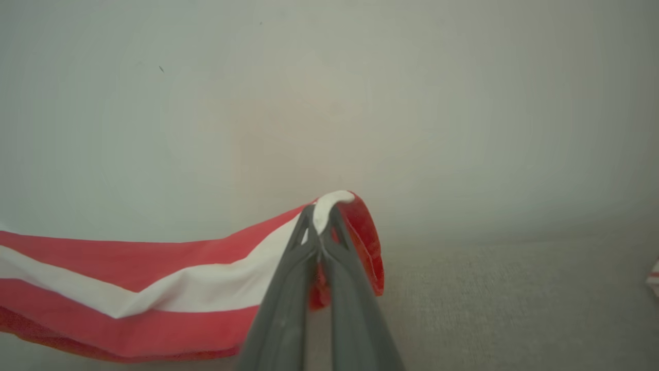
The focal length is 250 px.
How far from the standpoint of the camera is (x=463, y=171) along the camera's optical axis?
325mm

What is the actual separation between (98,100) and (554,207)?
687mm

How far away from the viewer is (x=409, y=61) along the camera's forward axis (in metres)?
0.276

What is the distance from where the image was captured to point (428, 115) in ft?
0.988

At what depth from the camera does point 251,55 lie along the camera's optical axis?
1.030ft

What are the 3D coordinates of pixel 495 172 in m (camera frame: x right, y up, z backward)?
(0.206, 0.040, -0.316)

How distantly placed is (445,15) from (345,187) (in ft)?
0.747

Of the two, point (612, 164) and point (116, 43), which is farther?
point (116, 43)

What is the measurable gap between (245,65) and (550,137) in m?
0.373

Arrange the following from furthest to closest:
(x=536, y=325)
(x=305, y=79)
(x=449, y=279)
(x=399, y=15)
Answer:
(x=305, y=79) > (x=399, y=15) > (x=449, y=279) > (x=536, y=325)

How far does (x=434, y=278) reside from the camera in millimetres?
220

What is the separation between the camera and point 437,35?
25.8cm

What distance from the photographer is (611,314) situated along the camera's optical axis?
152 mm

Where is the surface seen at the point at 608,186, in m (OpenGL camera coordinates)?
(0.332, 0.021, -0.289)

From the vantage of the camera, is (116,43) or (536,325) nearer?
(536,325)

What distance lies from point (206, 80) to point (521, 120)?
397 mm

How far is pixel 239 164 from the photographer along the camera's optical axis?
16.02 inches
